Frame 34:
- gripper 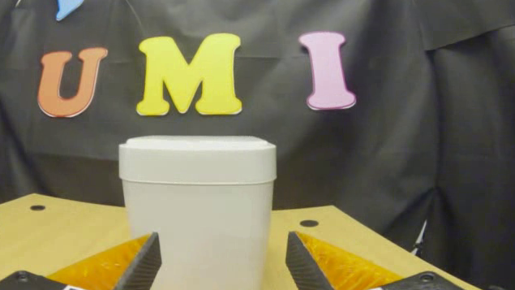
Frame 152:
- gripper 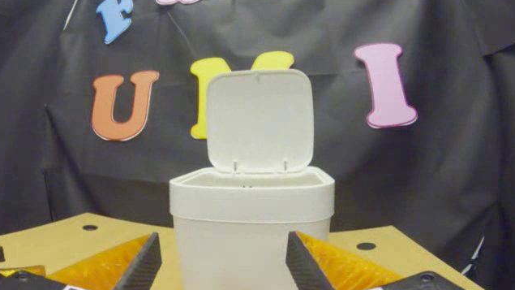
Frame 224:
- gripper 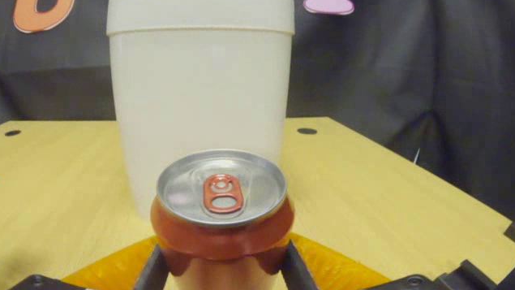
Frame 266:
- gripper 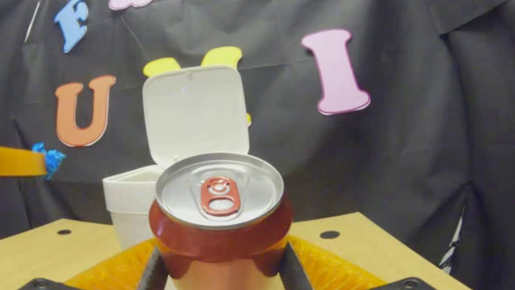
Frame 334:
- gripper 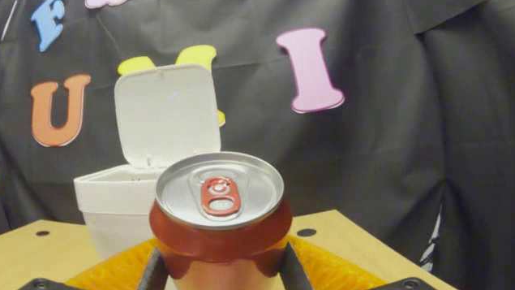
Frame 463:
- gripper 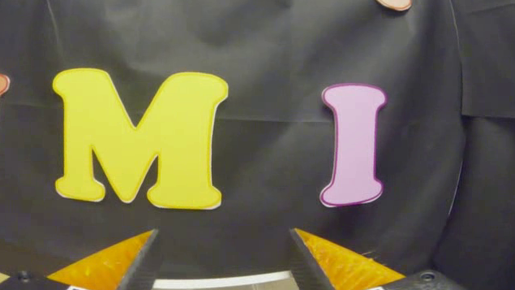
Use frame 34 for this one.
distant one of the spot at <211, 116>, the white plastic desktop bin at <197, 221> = The spot at <211, 116>
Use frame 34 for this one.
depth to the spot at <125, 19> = 0.75 metres
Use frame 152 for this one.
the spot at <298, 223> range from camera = 0.26 metres
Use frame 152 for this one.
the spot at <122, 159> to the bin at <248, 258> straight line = 0.76 metres
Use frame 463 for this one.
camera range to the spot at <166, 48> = 0.43 metres
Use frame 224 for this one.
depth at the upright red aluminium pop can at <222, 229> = 0.09 metres
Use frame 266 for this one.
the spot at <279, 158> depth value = 0.77 metres
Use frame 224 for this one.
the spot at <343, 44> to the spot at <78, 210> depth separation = 0.43 metres
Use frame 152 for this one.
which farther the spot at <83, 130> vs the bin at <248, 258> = The spot at <83, 130>
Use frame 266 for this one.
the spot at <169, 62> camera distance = 0.79 metres
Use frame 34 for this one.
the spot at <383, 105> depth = 0.80 metres
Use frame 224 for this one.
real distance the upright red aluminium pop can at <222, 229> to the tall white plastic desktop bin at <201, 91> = 0.18 metres
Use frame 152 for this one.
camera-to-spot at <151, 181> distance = 0.84 metres
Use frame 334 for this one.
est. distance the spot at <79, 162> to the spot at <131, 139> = 0.53 metres
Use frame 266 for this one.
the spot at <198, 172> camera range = 0.11 metres
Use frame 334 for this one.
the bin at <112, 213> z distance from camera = 0.26 metres
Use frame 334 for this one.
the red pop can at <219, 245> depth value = 0.09 metres
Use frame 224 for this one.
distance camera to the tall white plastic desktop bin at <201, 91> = 0.24 metres
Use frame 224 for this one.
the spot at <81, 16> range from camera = 0.57 metres
